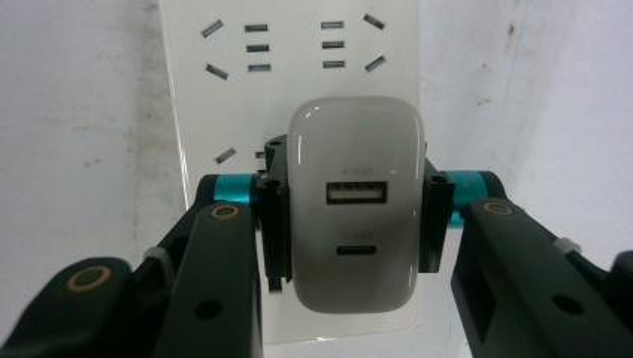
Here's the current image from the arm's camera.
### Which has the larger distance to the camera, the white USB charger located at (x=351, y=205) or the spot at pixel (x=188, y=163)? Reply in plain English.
Probably the spot at pixel (x=188, y=163).

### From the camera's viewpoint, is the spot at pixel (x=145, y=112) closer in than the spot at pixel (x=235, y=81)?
no

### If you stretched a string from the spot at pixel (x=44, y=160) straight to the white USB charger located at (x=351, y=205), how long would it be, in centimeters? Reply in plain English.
It's about 13.7 centimeters.

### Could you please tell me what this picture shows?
A black gripper with teal parts is holding a white USB charger above a white power strip on a pale surface.

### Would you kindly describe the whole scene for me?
A white charger with two USB ports is held between the black jaws of a gripper that has teal accents. Behind it is a white power strip with several sets of socket slots. The strip rests on a pale surface with some scuffs and dirty marks.

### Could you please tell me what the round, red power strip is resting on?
The power strip is white and rectangular; it's on a pale surface.

